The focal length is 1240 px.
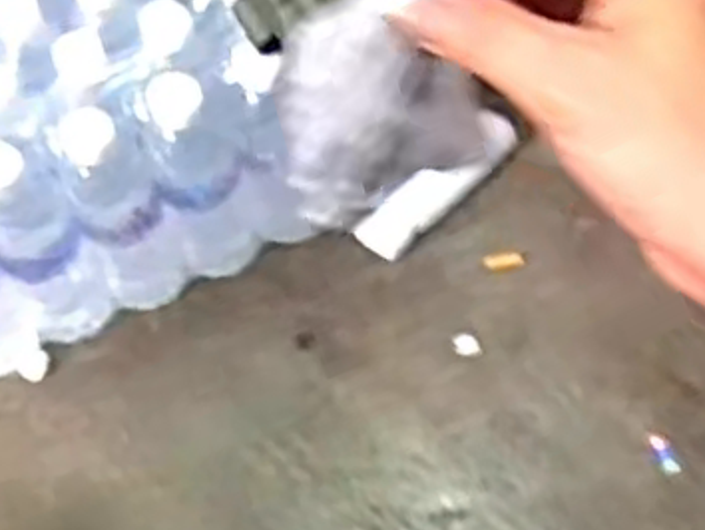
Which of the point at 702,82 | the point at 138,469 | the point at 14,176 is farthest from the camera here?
the point at 138,469

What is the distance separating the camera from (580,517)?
2.878 ft

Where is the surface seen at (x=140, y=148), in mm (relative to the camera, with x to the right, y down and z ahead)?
(-144, -79, 835)

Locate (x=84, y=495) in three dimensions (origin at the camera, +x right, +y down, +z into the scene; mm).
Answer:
(-193, 166, 892)

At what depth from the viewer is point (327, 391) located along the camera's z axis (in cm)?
92.9

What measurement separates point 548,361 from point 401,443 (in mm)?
128

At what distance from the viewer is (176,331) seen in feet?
3.14

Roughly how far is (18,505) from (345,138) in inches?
23.16

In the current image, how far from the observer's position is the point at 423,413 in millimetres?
921

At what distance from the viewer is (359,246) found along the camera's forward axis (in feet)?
3.21

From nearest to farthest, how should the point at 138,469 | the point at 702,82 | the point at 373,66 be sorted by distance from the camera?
the point at 702,82 → the point at 373,66 → the point at 138,469

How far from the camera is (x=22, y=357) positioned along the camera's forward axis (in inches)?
36.99

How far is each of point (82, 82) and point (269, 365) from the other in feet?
0.85

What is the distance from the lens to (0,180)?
2.563 ft

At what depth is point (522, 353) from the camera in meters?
0.94

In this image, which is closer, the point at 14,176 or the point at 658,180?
the point at 658,180

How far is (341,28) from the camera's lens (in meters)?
0.39

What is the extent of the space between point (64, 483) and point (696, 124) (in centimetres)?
67.0

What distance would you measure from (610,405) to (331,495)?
214 mm

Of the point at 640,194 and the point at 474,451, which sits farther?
the point at 474,451

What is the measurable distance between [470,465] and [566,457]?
0.226 feet

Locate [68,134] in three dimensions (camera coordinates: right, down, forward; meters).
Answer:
(-0.183, -0.084, 0.789)

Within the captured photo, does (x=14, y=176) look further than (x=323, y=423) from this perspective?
No
